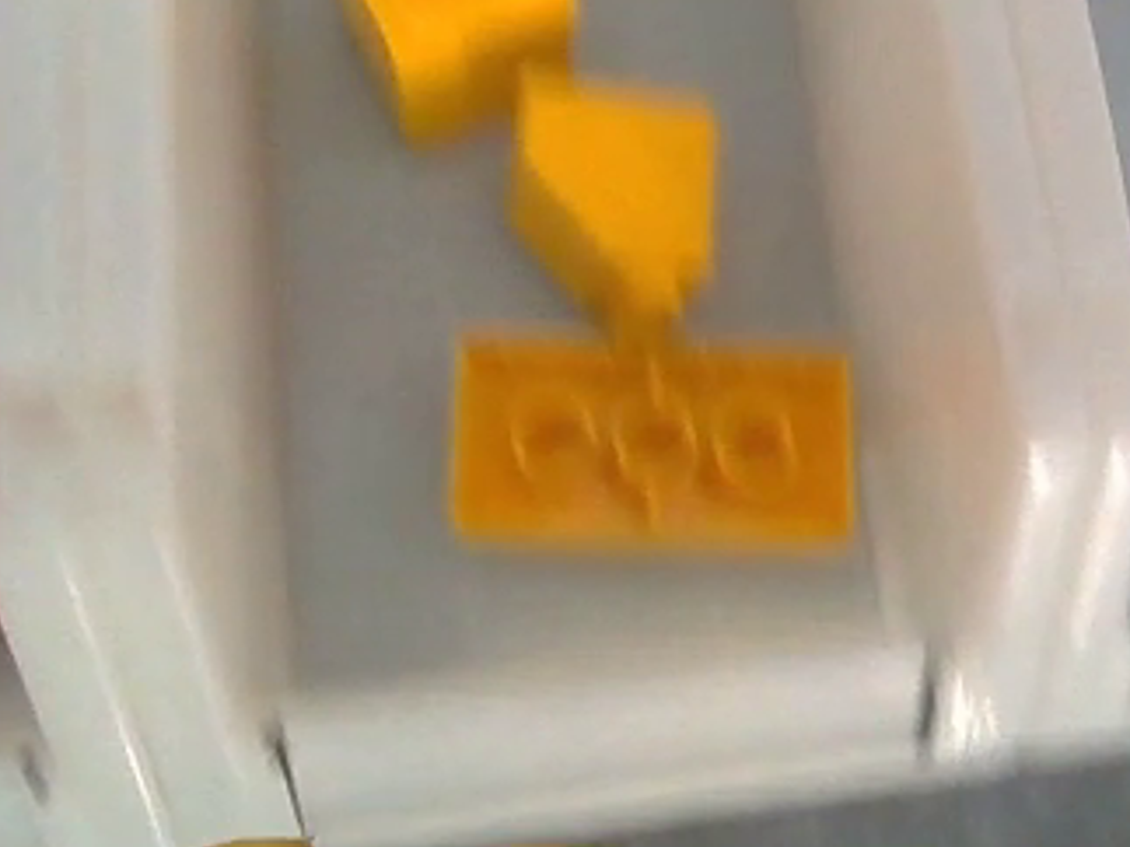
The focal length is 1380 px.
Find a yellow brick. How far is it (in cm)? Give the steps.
Location: (617, 162)
Edge pixels: (511, 197), (710, 215)
Apparent span = √((710 - 511)² + (215 - 197)²) = 200 px
Real span ≈ 3.4 cm
Depth = focal length · real span / apparent span = 1380 · 3.4 / 200 = 23.5 cm
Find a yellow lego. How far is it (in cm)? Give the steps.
Location: (592, 446)
Edge pixels: (453, 441), (851, 450)
Apparent span = √((851 - 453)² + (450 - 441)²) = 398 px
Real span ≈ 6.3 cm
Depth = focal length · real span / apparent span = 1380 · 6.3 / 398 = 21.8 cm
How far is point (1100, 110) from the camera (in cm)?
18.7
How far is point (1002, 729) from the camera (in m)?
0.205
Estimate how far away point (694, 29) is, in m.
0.264
